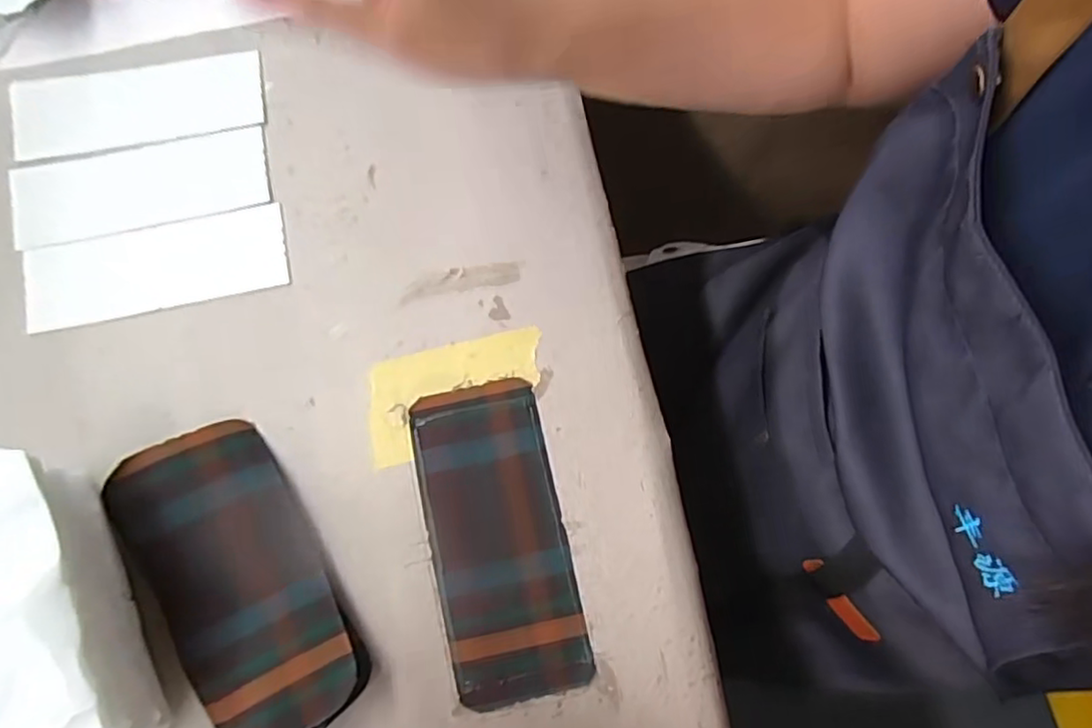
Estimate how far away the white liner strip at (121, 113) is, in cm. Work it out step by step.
Edge pixels: (10, 124), (263, 90)
Real size ≈ 15.4 cm
Size in the image = √((263 - 10)² + (124 - 90)²) = 255 px
Focal length ≈ 640 px
Distance = focal length · real size / size in the image = 640 · 15.4 / 255 = 38.7 cm
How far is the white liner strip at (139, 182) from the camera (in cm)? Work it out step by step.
Edge pixels: (11, 212), (266, 167)
Real size ≈ 15.4 cm
Size in the image = √((266 - 11)² + (212 - 167)²) = 259 px
Distance = focal length · real size / size in the image = 640 · 15.4 / 259 = 38.1 cm
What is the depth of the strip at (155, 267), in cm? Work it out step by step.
Edge pixels: (24, 295), (285, 244)
Real size ≈ 15.4 cm
Size in the image = √((285 - 24)² + (295 - 244)²) = 266 px
Distance = focal length · real size / size in the image = 640 · 15.4 / 266 = 37.1 cm
